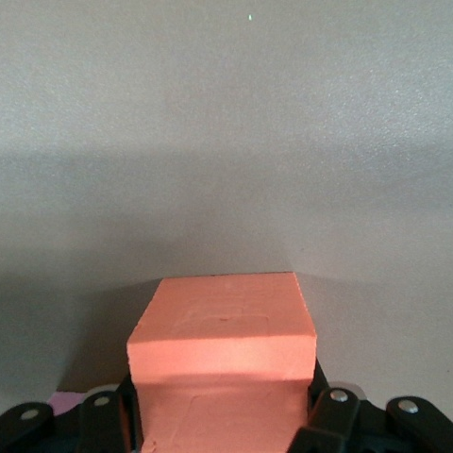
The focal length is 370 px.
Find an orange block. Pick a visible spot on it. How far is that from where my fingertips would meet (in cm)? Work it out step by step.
Where the fingertips would meet: pixel (229, 361), depth ≈ 16.4 cm
Orange block: pixel (223, 344), depth ≈ 11.5 cm
Forward = object depth - fingertip depth = 11.5 - 16.4 = -4.9 cm
Right of the fingertips ≈ 0.1 cm
Down from the fingertips ≈ -2.3 cm
Straight-line distance = sqrt(forward^2 + right^2 + down^2) = sqrt((-4.9)^2 + 0.1^2 + (-2.3)^2) = 5.4 cm
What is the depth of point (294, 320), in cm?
12.6
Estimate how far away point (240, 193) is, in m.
0.163
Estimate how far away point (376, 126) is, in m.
0.160
